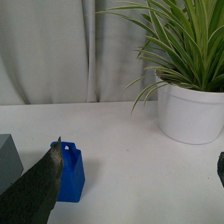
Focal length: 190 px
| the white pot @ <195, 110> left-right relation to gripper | right |
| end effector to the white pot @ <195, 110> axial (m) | 0.23 |
